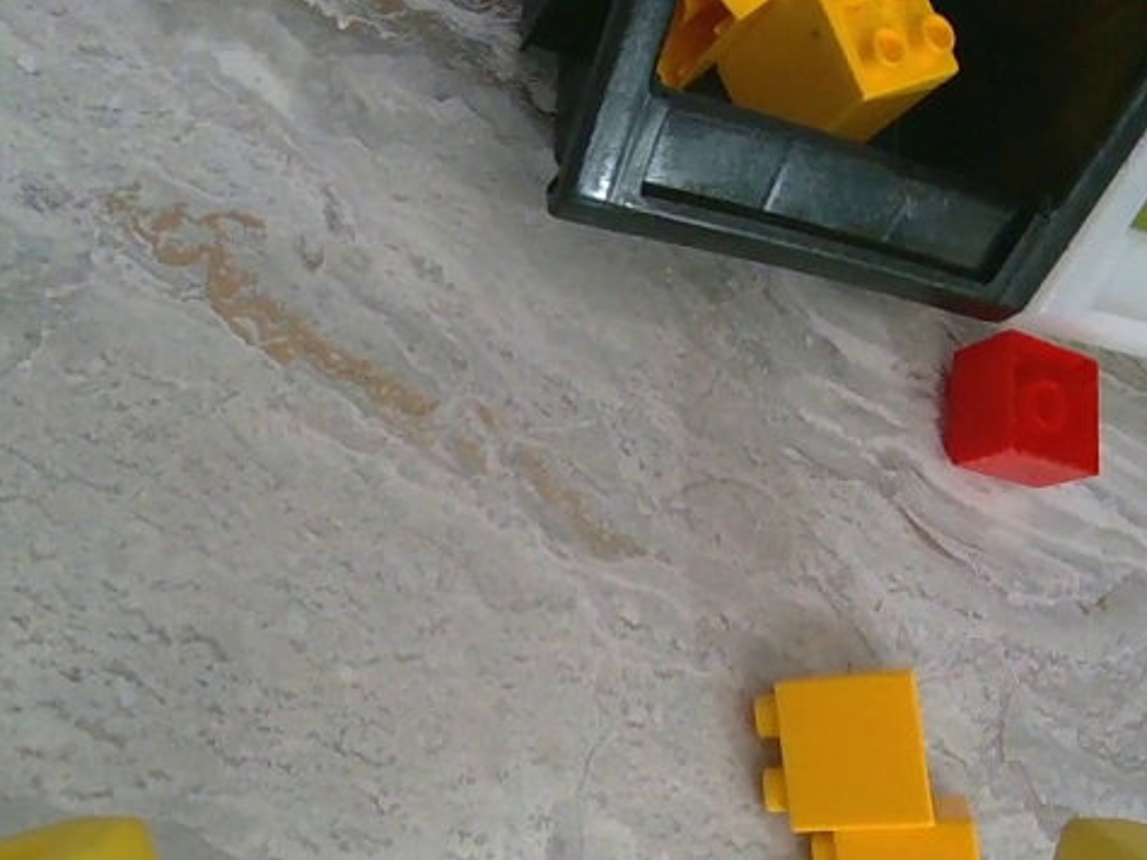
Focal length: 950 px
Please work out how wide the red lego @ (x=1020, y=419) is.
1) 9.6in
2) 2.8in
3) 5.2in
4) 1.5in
4
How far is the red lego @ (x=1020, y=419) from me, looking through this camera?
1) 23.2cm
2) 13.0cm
1
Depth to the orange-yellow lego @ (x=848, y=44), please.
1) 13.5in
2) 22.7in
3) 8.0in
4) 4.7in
3
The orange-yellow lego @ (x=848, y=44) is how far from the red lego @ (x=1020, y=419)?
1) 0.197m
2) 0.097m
2
